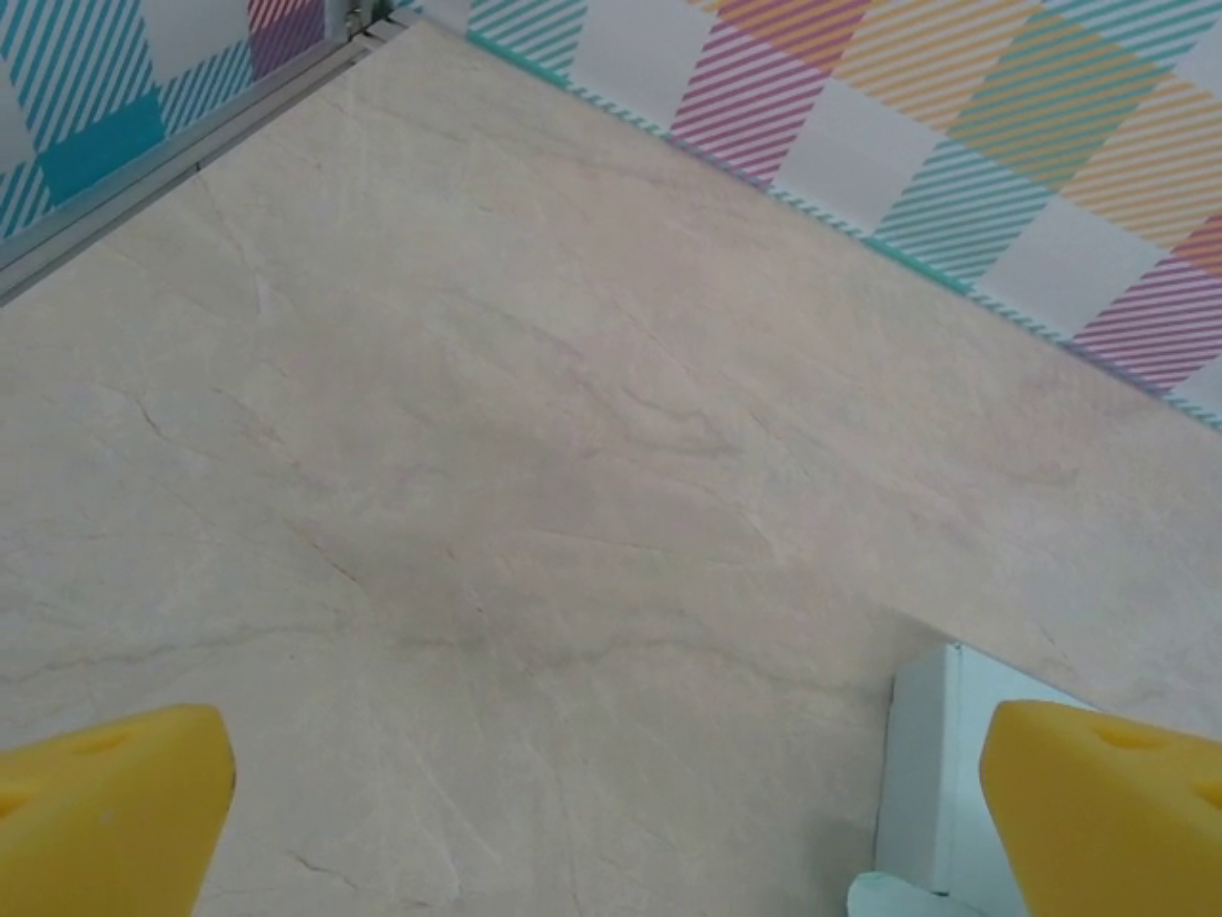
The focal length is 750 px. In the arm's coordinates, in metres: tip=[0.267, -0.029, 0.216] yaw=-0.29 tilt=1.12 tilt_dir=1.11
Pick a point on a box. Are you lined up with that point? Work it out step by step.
Box: at (932, 765)
Going straight down, the gripper lands at: (408, 913)
Error right in the image ≈ 0.193 m
Error up in the image ≈ 0.051 m
Image right, in the arm's axes = (cos(yaw), sin(yaw)) = (cos(-0.29), sin(-0.29)) = (0.958, -0.286)
Image up, in the arm's axes = (-sin(yaw), cos(yaw)) = (0.286, 0.958)
Move = error right * image right + error up * image up = 0.193 * (0.958, -0.286) + 0.051 * (0.286, 0.958) = (0.199, -0.006) m
Target = tip + move = (0.267, -0.029) + (0.199, -0.006) = (0.466, -0.035) m
Length of the move = sqrt(0.199^2 + (-0.006)^2) = 0.199 m
Lined up (within 0.02 m)? 0.199 >= 0.02, so no
